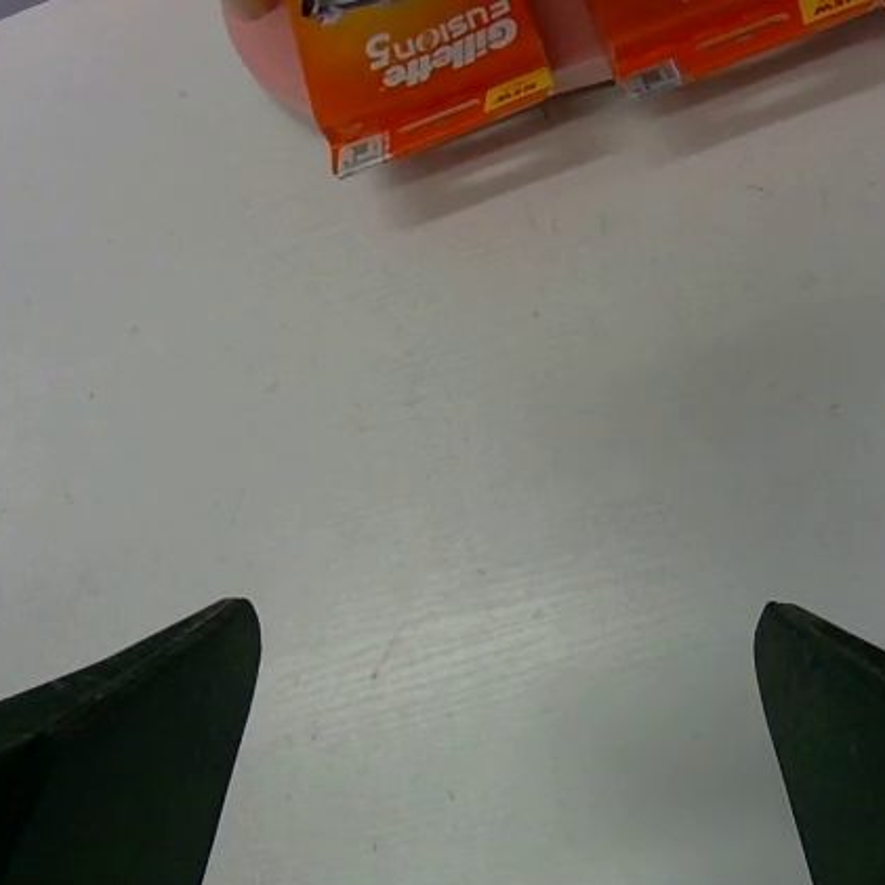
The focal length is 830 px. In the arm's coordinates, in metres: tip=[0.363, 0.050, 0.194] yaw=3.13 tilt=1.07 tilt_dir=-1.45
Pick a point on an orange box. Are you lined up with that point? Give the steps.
Orange box: at (406, 74)
Going straight down, the gripper lands at: (611, 634)
Gap right in the picture: about -0.075 m
Gap up in the picture: about 0.230 m
Picture right, in the arm's axes = (cos(yaw), sin(yaw)) = (cos(3.13), sin(3.13)) = (-1.000, 0.012)
Picture up, in the arm's axes = (-sin(yaw), cos(yaw)) = (-0.012, -1.000)
Move = gap right * picture right + gap up * picture up = -0.075 * (-1.000, 0.012) + 0.230 * (-0.012, -1.000) = (0.072, -0.231) m
New position = tip + move = (0.363, 0.050) + (0.072, -0.231) = (0.435, -0.181) m
Length of the move = sqrt(0.072^2 + (-0.231)^2) = 0.242 m
Lined up (within 0.02 m)? 0.242 >= 0.02, so no
